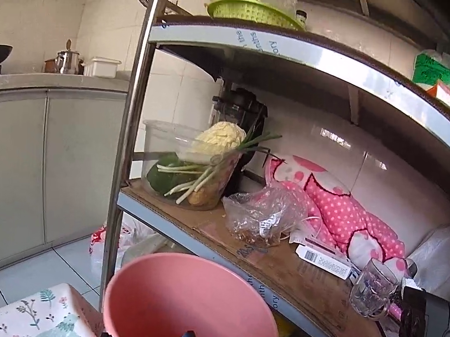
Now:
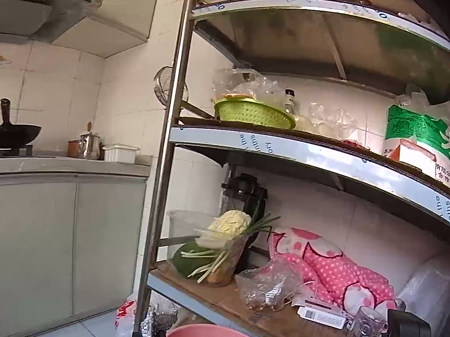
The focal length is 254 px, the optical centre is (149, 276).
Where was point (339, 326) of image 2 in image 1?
[343, 276]
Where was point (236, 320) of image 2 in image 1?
[222, 252]
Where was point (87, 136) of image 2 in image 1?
[65, 53]
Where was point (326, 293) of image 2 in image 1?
[329, 234]
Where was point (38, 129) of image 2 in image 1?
[8, 48]
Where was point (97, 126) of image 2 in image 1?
[79, 46]
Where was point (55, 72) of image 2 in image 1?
out of view
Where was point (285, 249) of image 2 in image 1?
[284, 177]
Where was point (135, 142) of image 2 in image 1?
[117, 57]
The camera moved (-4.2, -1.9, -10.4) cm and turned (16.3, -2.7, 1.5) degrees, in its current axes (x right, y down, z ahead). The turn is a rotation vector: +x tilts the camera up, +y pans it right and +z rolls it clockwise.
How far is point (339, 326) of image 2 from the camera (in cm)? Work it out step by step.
Match in image 1: (343, 276)
Lens distortion: too large to triangulate
Depth ≈ 48.1 cm
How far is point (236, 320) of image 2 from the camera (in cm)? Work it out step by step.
Match in image 1: (222, 252)
Lens distortion: too large to triangulate
Depth ≈ 51.8 cm
